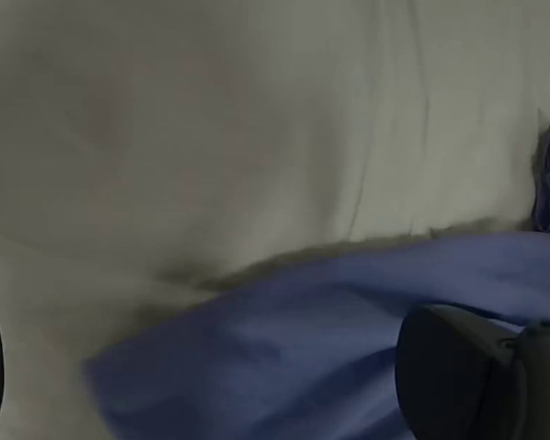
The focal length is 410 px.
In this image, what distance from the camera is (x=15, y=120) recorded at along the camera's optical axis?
0.113m

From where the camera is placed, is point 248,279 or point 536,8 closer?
point 248,279

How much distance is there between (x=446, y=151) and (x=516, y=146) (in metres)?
0.072

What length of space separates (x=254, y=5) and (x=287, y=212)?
3.37 inches

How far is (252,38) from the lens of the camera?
0.150m

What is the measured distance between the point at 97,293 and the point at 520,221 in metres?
0.234

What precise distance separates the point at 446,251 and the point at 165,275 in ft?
0.445

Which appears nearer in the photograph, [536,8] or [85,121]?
[85,121]

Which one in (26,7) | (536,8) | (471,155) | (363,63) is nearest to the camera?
(26,7)

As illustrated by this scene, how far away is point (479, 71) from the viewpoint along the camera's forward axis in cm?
21.2

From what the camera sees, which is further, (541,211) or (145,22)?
(541,211)

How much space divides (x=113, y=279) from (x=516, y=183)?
0.227m

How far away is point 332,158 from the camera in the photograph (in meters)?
0.165

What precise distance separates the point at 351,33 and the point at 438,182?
8.4cm

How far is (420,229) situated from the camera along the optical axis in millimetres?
188

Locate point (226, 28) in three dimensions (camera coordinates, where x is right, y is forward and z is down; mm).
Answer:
(-18, 145, -74)

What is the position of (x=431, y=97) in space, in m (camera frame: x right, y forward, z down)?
(0.081, 0.192, -0.058)

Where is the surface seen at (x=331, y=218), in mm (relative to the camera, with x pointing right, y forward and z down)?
(23, 165, 0)

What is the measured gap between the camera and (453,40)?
0.203m

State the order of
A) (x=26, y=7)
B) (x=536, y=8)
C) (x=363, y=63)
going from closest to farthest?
1. (x=26, y=7)
2. (x=363, y=63)
3. (x=536, y=8)

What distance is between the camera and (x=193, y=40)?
0.139 metres

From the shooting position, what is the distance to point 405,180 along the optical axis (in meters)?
0.183

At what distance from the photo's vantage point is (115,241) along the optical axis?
129 millimetres
